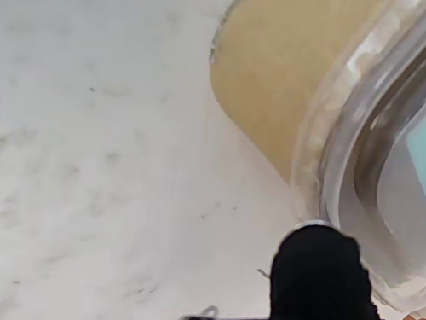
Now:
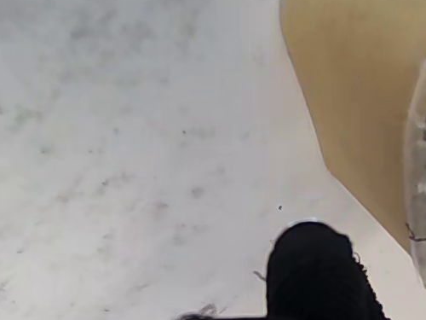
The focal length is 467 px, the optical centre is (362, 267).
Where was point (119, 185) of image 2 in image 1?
[21, 144]
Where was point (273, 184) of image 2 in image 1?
[201, 155]
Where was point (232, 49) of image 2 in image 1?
[142, 4]
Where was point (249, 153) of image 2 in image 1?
[170, 119]
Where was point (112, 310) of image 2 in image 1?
[22, 282]
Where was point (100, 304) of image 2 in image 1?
[8, 275]
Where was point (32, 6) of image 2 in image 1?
out of view
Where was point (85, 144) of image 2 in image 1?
out of view
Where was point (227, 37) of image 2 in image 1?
out of view
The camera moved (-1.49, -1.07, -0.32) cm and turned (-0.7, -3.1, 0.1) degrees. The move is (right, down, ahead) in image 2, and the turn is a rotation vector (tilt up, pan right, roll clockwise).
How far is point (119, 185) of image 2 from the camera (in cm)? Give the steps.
In image 1: (21, 144)
Lens distortion: small
Without the rotation = (21, 144) rotated by (0.7, 3.1, -0.1) degrees = (57, 143)
Disparity in x = 57 - 119 = -62 px
Pixels from centre = 57 - 362 = -305 px
Depth = (focal length × move right - pixels from centre × move ahead) / disparity = (467 × (-1.49) - (-305) × (-0.32)) / (-62) = (-695.83 - 97.6) / (-62) = -793.43 / (-62) = 12.8 cm
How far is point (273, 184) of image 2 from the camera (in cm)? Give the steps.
In image 1: (201, 155)
Lens distortion: small
Without the rotation = (201, 155) rotated by (0.7, 3.1, -0.1) degrees = (228, 151)
Disparity in x = 228 - 273 = -45 px
Pixels from centre = 228 - 362 = -134 px
Depth = (focal length × move right - pixels from centre × move ahead) / disparity = (467 × (-1.49) - (-134) × (-0.32)) / (-45) = (-695.83 - 42.88) / (-45) = -738.71 / (-45) = 16.4 cm
